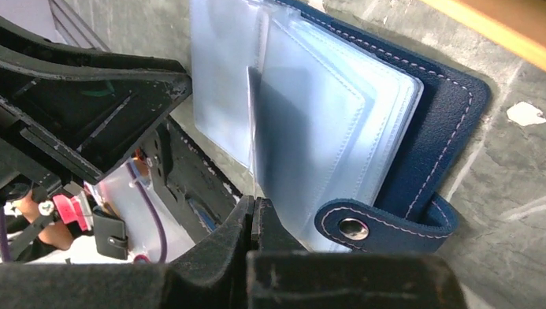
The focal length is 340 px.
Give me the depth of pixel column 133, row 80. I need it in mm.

198

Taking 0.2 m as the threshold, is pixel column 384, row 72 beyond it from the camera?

No.

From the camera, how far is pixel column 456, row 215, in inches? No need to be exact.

5

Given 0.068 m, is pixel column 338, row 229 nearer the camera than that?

No.

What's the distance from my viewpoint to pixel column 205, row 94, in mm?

202

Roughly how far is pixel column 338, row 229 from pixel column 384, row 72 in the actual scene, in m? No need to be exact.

0.05

